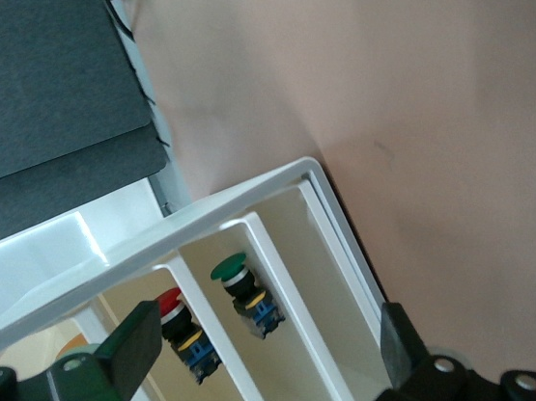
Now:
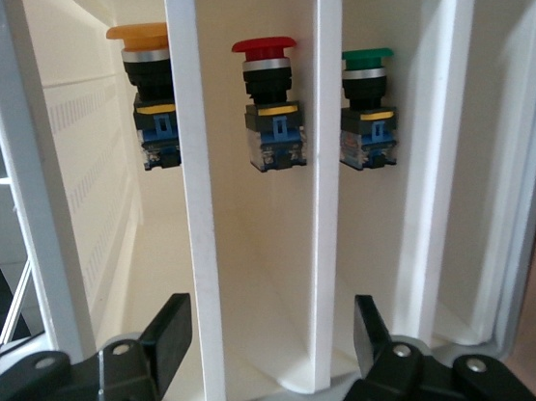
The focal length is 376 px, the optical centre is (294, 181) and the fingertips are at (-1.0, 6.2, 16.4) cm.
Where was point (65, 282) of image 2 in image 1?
out of view
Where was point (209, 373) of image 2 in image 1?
out of view
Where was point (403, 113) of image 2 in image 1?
[270, 287]
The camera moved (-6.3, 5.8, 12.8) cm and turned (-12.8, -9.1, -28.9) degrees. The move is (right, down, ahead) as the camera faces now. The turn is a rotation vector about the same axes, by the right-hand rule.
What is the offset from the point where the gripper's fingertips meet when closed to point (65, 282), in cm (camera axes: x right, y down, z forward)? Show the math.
In image 1: out of view, so can't triangulate
Depth ≈ 16.2 cm
Right of the camera = (x − centre x) × depth ÷ focal length = (65 − 294) × 16.2 ÷ 376 = -9.9 cm
Down from the camera = (y − centre y) × depth ÷ focal length = (282 − 181) × 16.2 ÷ 376 = 4.4 cm
Offset = (right, down, depth) − fingertips = (-9.9, 4.4, 16.2) − (-1.0, 6.2, 16.4) = (-8.9, -1.8, -0.2) cm
Would the fingertips close on that exact spot? no
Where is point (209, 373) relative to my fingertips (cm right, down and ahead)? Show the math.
In image 1: out of view, so can't triangulate
Depth ≈ 19.9 cm
Right of the camera ≈ -4.6 cm
Down from the camera ≈ 10.3 cm
Offset = (right, down, depth) − fingertips = (-4.6, 10.3, 19.9) − (-1.0, 6.2, 16.4) = (-3.6, 4.1, 3.5) cm
Would the fingertips close on that exact spot? no
